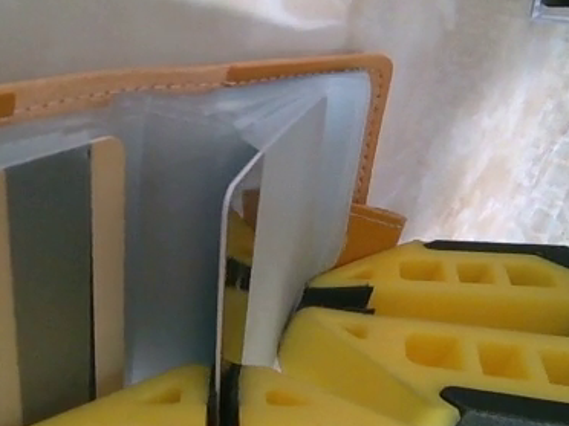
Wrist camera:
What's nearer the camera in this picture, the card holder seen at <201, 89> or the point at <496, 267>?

card holder seen at <201, 89>

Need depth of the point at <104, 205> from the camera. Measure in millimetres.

74

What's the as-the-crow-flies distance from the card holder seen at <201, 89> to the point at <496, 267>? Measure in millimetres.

84

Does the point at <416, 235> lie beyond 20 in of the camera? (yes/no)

No.

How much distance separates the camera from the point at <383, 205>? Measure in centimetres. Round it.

18

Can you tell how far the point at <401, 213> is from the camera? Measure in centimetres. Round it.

19

